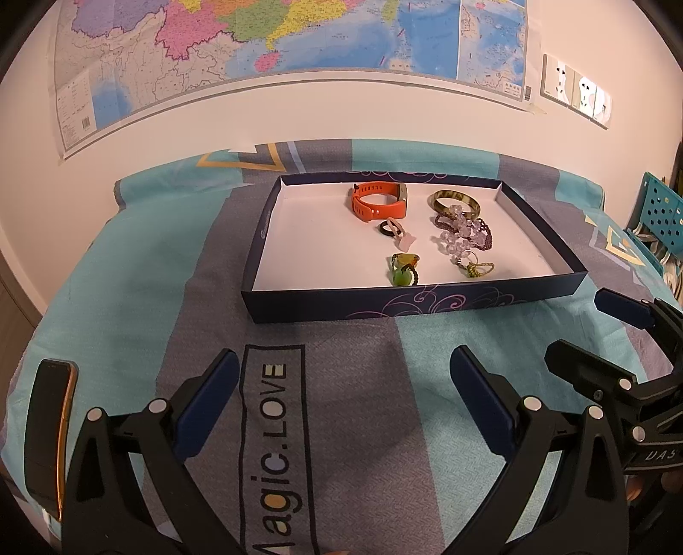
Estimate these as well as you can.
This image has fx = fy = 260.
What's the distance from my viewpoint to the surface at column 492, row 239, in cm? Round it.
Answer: approx. 25 cm
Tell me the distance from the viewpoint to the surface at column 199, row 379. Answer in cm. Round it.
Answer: approx. 8 cm
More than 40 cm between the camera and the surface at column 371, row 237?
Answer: nope
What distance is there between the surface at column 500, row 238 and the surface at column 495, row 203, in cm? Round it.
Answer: approx. 9 cm
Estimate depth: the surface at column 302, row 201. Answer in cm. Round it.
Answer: approx. 29 cm
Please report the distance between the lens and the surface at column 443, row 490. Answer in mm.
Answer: approx. 95 mm
